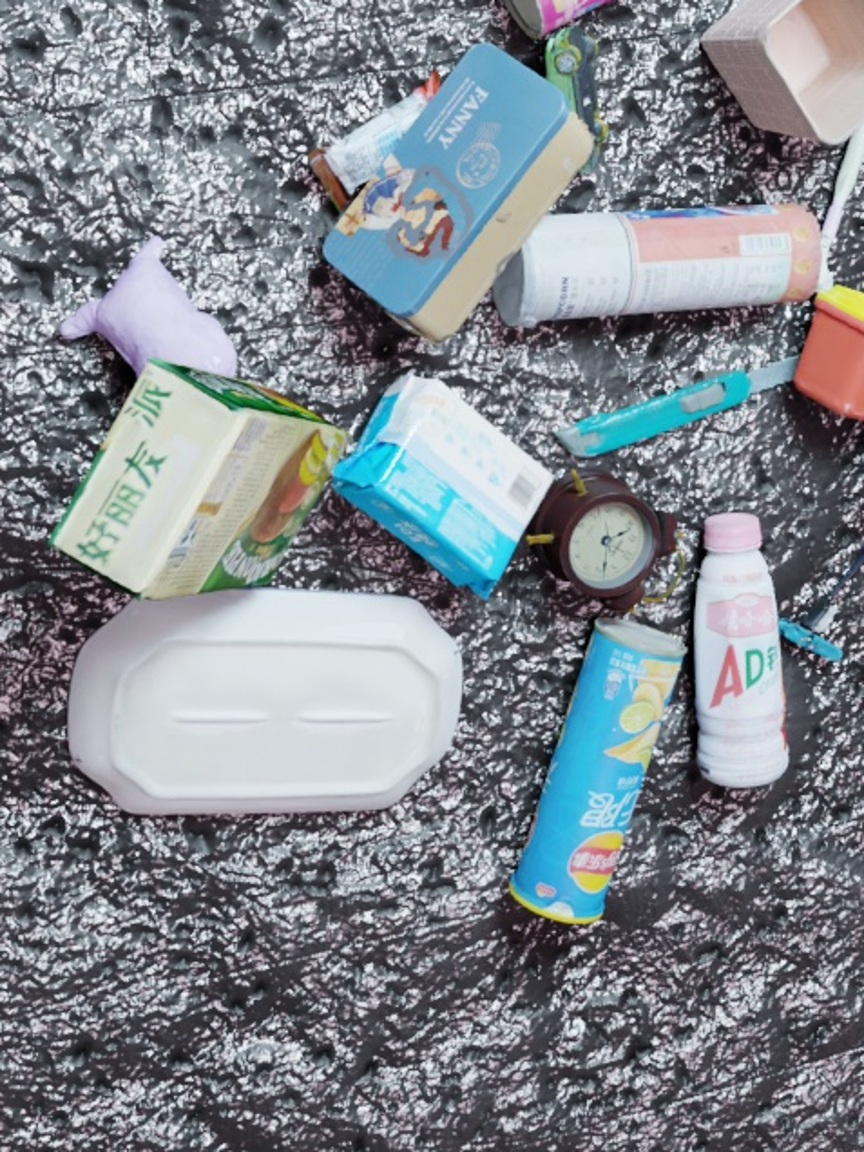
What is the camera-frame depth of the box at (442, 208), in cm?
102.5
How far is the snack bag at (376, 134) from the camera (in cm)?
103.8
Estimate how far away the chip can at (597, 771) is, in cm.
119.4
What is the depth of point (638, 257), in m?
1.071
